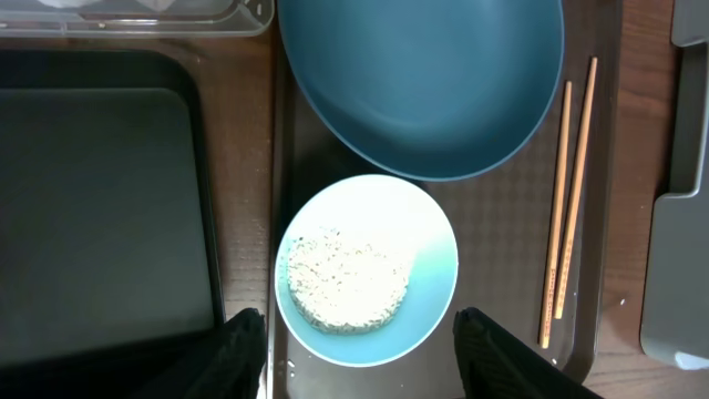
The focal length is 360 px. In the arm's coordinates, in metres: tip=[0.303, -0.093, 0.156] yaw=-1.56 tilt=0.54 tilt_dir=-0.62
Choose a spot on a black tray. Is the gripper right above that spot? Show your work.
Black tray: pixel (78, 94)
Where the gripper would land: (284, 249)
Gap right in the image ≈ -0.115 m
Gap up in the image ≈ 0.090 m
Image right, in the arm's axes = (cos(yaw), sin(yaw)) = (cos(-1.56), sin(-1.56)) = (0.011, -1.000)
Image up, in the arm's axes = (-sin(yaw), cos(yaw)) = (1.000, 0.011)
Move = gap right × image right + gap up × image up = -0.115 × (0.011, -1.000) + 0.090 × (1.000, 0.011) = (0.089, 0.116) m
New position = tip + move = (0.303, -0.093) + (0.089, 0.116) = (0.392, 0.023) m
Length of the move = √(0.089² + 0.116²) = 0.146 m
Lined up (within 0.02 m)? 0.146 ≥ 0.02, so no
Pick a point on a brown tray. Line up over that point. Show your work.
Brown tray: pixel (505, 195)
Where the gripper would land: (284, 249)
Gap right in the image ≈ 0.191 m
Gap up in the image ≈ 0.033 m
Image right, in the arm's axes = (cos(yaw), sin(yaw)) = (cos(-1.56), sin(-1.56)) = (0.011, -1.000)
Image up, in the arm's axes = (-sin(yaw), cos(yaw)) = (1.000, 0.011)
Move = gap right × image right + gap up × image up = 0.191 × (0.011, -1.000) + 0.033 × (1.000, 0.011) = (0.035, -0.191) m
New position = tip + move = (0.303, -0.093) + (0.035, -0.191) = (0.338, -0.284) m
Length of the move = √(0.035² + (-0.191)²) = 0.194 m
Lined up to begin with (within 0.02 m)? 0.194 ≥ 0.02, so no
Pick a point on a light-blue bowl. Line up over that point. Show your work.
Light-blue bowl: pixel (372, 204)
Where the gripper would land: (284, 249)
Gap right in the image ≈ 0.065 m
Gap up in the image ≈ 0.026 m
Image right, in the arm's axes = (cos(yaw), sin(yaw)) = (cos(-1.56), sin(-1.56)) = (0.011, -1.000)
Image up, in the arm's axes = (-sin(yaw), cos(yaw)) = (1.000, 0.011)
Move = gap right × image right + gap up × image up = 0.065 × (0.011, -1.000) + 0.026 × (1.000, 0.011) = (0.027, -0.065) m
New position = tip + move = (0.303, -0.093) + (0.027, -0.065) = (0.330, -0.158) m
Length of the move = √(0.027² + (-0.065)²) = 0.070 m
Lined up to begin with (within 0.02 m)? 0.070 ≥ 0.02, so no
